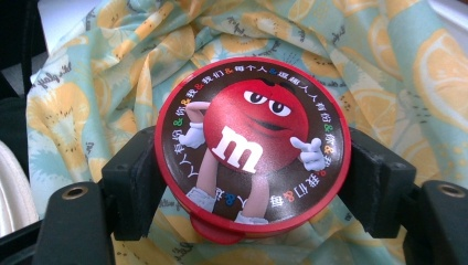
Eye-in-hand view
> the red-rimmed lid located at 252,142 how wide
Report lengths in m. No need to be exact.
0.06 m.
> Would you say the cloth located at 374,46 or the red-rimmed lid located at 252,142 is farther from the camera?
The cloth.
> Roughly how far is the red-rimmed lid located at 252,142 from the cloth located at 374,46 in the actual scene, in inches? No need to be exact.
4 in.
